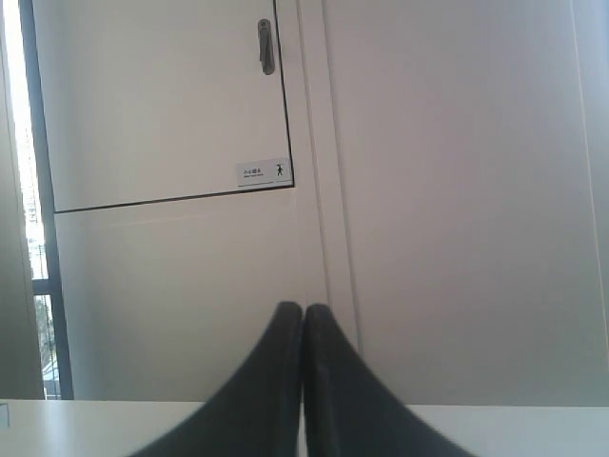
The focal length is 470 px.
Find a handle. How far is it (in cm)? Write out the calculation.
Position in the image: (265, 46)
Edge pixels: (263, 19), (269, 75)
Size in the image = √((269 - 263)² + (75 - 19)²) = 56 px
Physical size ≈ 12.7 cm
Distance = focal length · physical size / size in the image = 470 · 12.7 / 56 = 106.6 cm
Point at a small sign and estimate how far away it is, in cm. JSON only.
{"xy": [264, 171], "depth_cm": 113.1}
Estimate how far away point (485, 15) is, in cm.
93.6
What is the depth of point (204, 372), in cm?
121.7
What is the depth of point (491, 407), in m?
0.684
